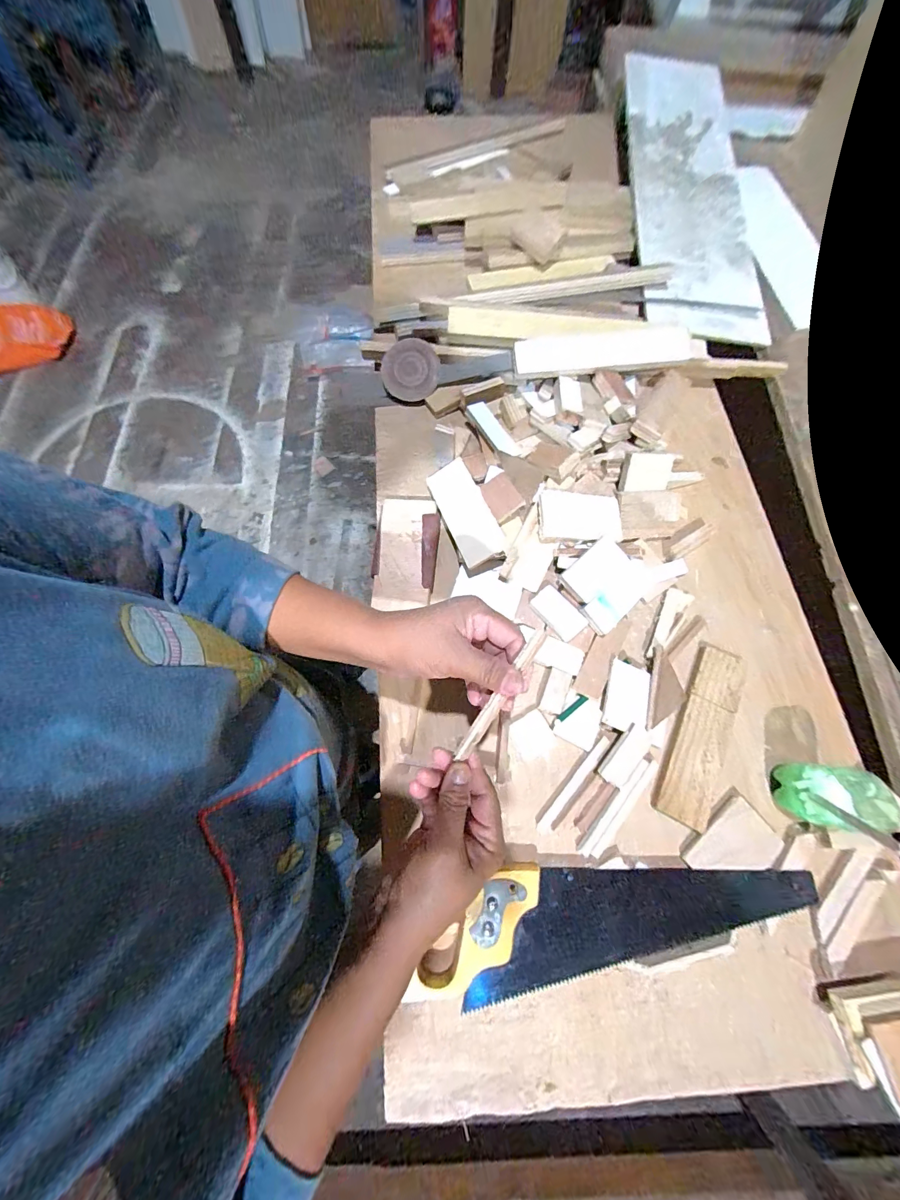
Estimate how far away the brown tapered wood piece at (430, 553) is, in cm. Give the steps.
Opposite edges: (432, 513), (430, 594)
Physical size ~ 10.3 cm
Apparent size = sqrt((432 - 430)**2 + (594 - 513)**2) = 81 px
Focal length ~ 380 px
Distance from the camera = focal length * physical size / apparent size = 380 * 10.3 / 81 = 48.3 cm
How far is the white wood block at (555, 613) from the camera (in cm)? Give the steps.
Opposite edges: (536, 594), (579, 633)
Physical size ~ 6.9 cm
Apparent size = sqrt((579 - 536)**2 + (633 - 594)**2) = 58 px
Distance from the camera = focal length * physical size / apparent size = 380 * 6.9 / 58 = 45.2 cm
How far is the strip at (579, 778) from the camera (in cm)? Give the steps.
Opposite edges: (609, 736), (538, 832)
Physical size ~ 12.9 cm
Apparent size = sqrt((609 - 538)**2 + (832 - 736)**2) = 119 px
Distance from the camera = focal length * physical size / apparent size = 380 * 12.9 / 119 = 41.2 cm
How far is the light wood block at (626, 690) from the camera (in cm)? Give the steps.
Opposite edges: (631, 664), (621, 732)
Physical size ~ 7.7 cm
Apparent size = sqrt((631 - 621)**2 + (732 - 664)**2) = 69 px
Distance from the camera = focal length * physical size / apparent size = 380 * 7.7 / 69 = 42.4 cm
